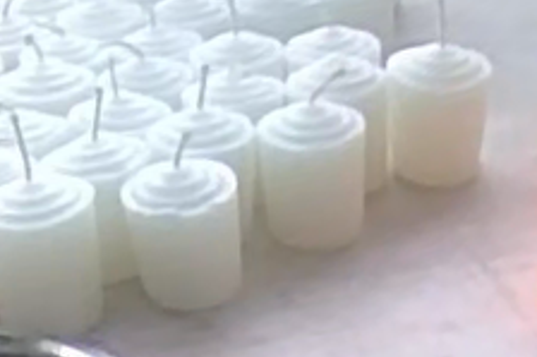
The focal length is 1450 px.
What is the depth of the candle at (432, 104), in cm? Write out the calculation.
Edges: (439, 0), (438, 187)
Physical size: about 7.3 cm
Apparent size = sqrt((439 - 438)^2 + (187 - 0)^2) = 187 px
Depth = focal length * physical size / apparent size = 1450 * 7.3 / 187 = 56.6 cm
